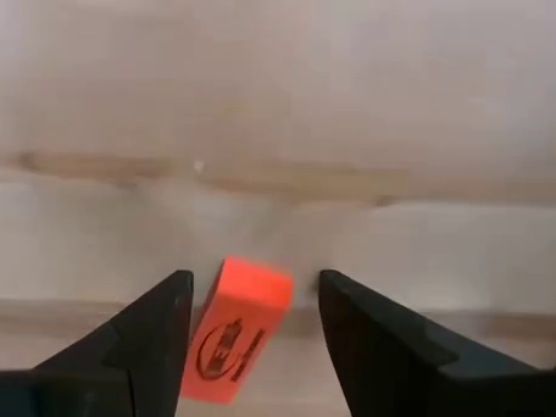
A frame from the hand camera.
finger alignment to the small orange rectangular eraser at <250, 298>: 2 millimeters left and 5 millimeters down
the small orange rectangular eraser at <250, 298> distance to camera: 112 millimeters
